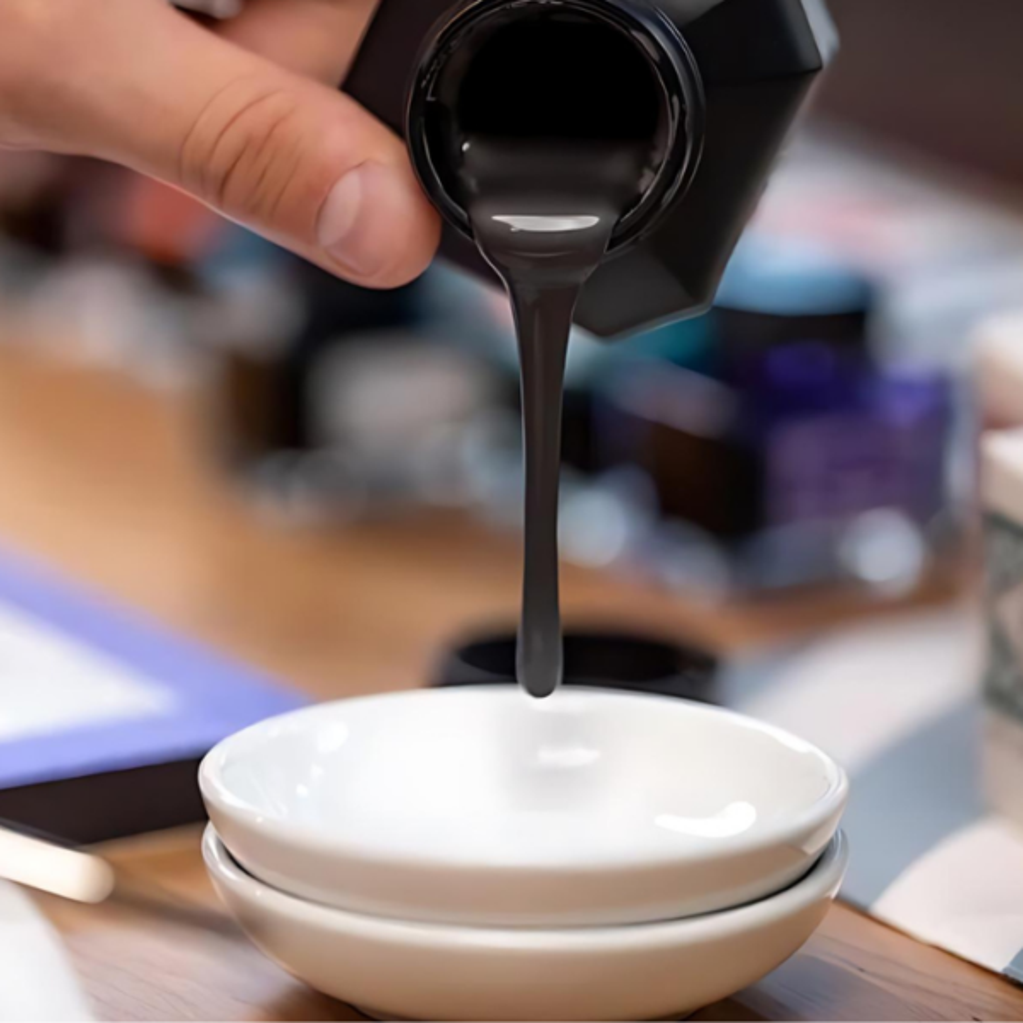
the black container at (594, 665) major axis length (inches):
1.9
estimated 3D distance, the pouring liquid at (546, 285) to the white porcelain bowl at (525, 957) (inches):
4.0
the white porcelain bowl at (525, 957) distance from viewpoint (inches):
13.0
